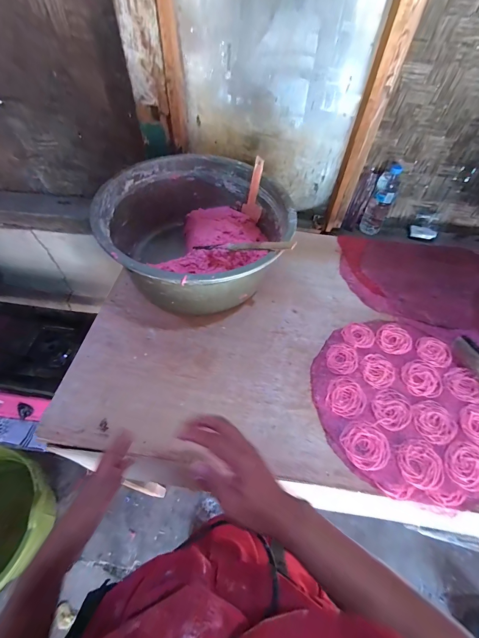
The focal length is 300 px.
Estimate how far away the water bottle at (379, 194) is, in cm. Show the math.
Edge pixels: (397, 162), (366, 235)
True size ≈ 25.3 cm
Size in pixels = √((397 − 366)² + (235 − 162)²) = 79 px
Depth = focal length × true size / size in pixels = 300 × 25.3 / 79 = 96.1 cm
